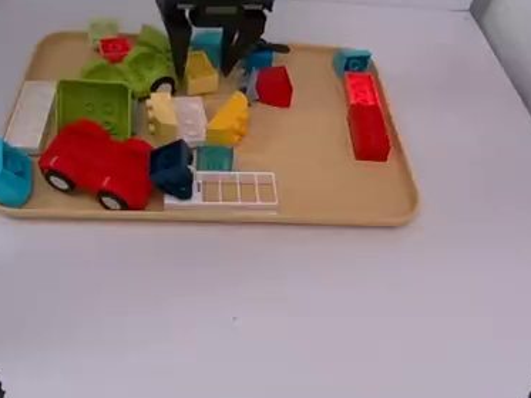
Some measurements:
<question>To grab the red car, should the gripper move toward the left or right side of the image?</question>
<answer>left</answer>
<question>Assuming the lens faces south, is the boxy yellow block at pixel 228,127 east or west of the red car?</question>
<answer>west</answer>
